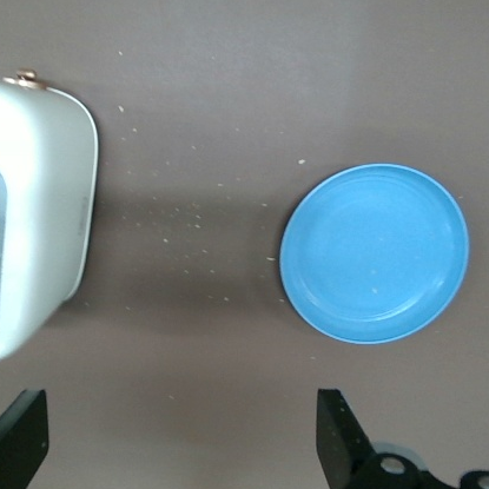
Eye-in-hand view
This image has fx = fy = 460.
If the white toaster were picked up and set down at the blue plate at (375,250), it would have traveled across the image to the right.
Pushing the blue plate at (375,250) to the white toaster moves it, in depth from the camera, closer
